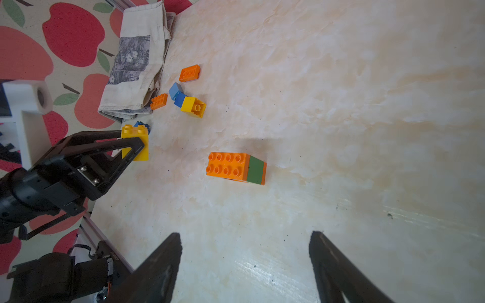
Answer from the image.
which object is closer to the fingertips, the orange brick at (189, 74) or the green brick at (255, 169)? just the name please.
the green brick
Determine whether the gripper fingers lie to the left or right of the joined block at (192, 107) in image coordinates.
right
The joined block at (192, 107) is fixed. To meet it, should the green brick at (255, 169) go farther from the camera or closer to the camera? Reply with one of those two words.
farther
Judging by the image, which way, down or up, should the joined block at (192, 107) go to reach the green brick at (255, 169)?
down
